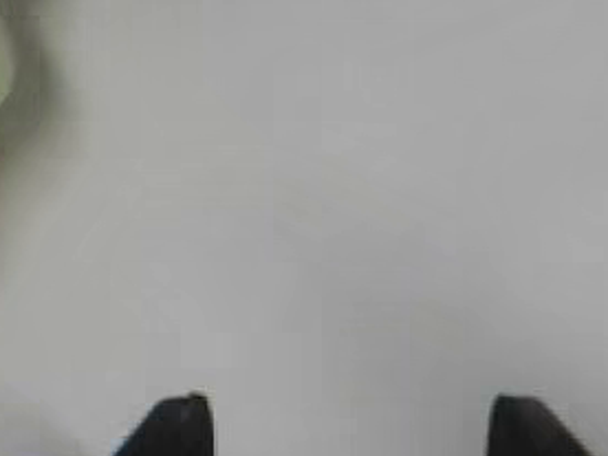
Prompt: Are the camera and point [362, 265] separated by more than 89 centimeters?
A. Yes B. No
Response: B. No

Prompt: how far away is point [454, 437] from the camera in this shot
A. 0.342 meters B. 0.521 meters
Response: A. 0.342 meters

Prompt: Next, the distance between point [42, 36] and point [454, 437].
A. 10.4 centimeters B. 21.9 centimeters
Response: B. 21.9 centimeters

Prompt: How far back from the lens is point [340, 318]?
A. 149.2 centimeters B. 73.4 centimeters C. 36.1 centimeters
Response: C. 36.1 centimeters

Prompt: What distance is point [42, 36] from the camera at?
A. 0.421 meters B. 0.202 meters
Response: A. 0.421 meters

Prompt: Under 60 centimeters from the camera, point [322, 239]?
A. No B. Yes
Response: B. Yes

